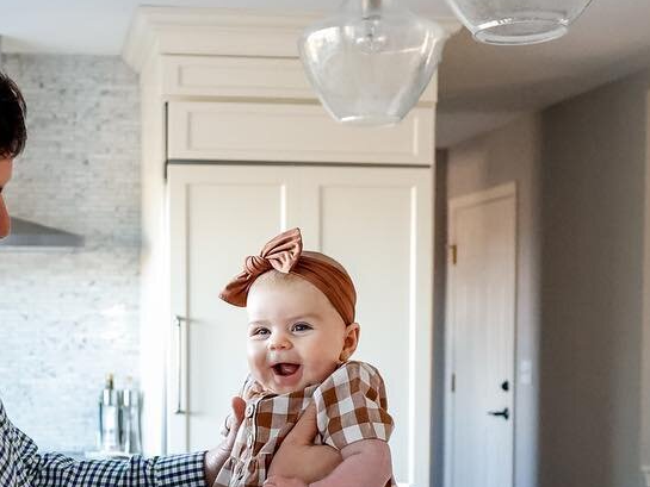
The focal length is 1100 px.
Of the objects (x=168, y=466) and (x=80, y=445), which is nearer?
(x=168, y=466)

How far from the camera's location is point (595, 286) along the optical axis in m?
5.07

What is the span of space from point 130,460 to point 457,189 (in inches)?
212

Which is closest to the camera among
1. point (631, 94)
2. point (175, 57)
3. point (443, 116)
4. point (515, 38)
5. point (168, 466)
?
point (168, 466)

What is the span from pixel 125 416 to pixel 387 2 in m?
2.46

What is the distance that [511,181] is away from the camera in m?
5.95

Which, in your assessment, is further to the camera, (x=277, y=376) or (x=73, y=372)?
(x=73, y=372)

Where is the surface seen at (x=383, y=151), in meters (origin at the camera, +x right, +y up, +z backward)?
(0.19, 0.31, -3.96)

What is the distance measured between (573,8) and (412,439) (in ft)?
8.65

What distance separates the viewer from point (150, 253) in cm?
406

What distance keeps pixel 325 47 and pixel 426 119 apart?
208 cm

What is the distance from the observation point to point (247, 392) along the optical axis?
48.9 inches

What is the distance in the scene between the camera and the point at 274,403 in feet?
3.91

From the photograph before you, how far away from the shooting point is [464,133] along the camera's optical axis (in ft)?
20.7

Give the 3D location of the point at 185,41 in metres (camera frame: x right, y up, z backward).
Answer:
(-0.48, 0.68, -3.79)

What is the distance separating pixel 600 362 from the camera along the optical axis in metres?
4.98

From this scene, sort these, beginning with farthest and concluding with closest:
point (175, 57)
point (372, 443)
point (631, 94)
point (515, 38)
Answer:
point (631, 94) → point (175, 57) → point (515, 38) → point (372, 443)

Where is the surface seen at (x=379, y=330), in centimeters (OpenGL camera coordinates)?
(19, -31, -396)

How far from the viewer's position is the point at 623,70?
15.8ft

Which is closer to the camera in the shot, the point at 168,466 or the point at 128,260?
the point at 168,466

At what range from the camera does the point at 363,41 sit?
1.94 metres

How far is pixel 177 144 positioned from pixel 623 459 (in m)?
2.33

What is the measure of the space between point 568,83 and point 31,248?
2.46m
